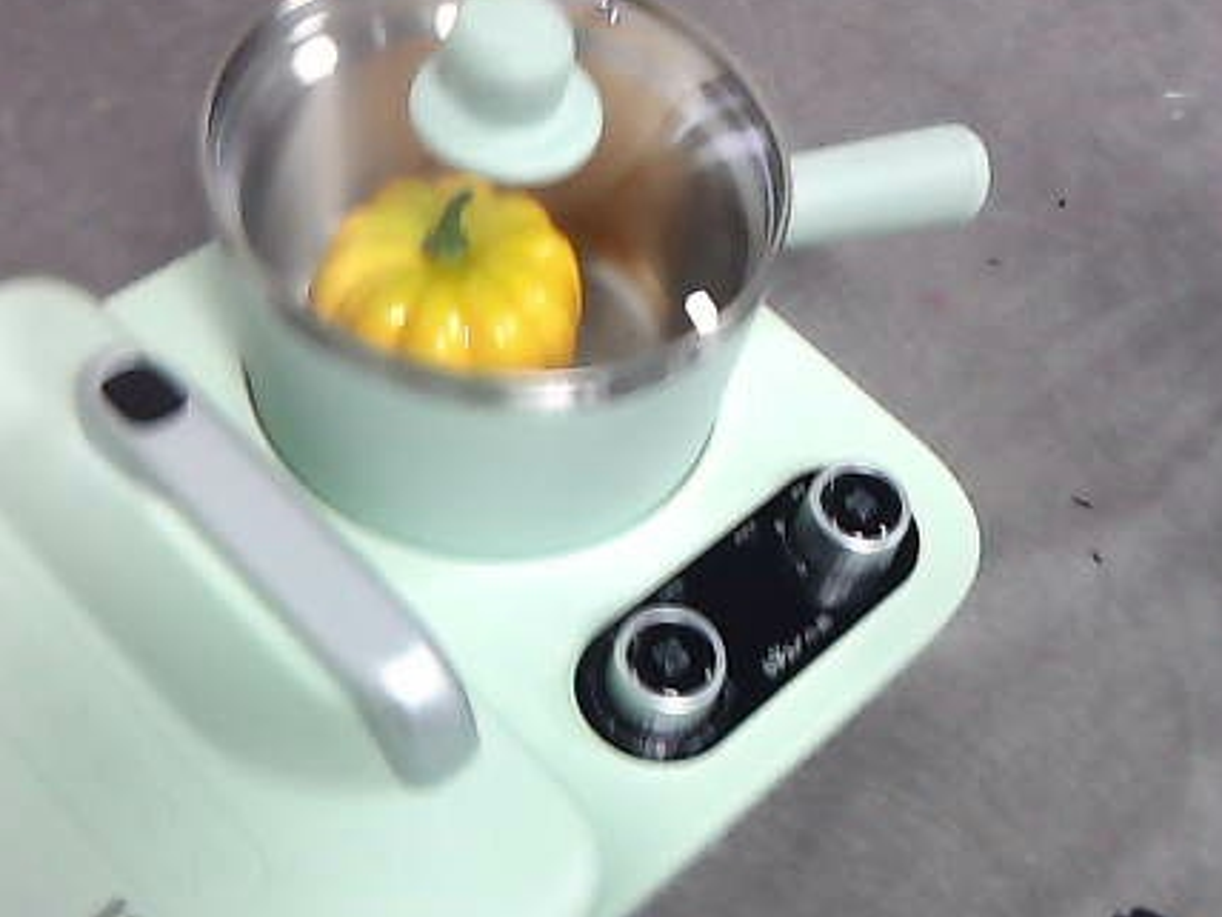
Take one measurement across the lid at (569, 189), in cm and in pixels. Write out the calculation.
True size ≈ 15.5 cm
Edges: (209, 121), (784, 230)
Size in pixels = √((784 − 209)² + (230 − 121)²) = 585 px
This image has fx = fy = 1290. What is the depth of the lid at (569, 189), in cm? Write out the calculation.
Depth = focal length × true size / size in pixels = 1290 × 15.5 / 585 = 34.2 cm
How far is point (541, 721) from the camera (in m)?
0.38
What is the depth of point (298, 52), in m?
0.35
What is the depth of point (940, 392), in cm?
52.4
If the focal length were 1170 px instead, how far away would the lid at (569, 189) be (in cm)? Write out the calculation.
Depth = focal length × true size / size in pixels = 1170 × 15.5 / 585 = 31.0 cm
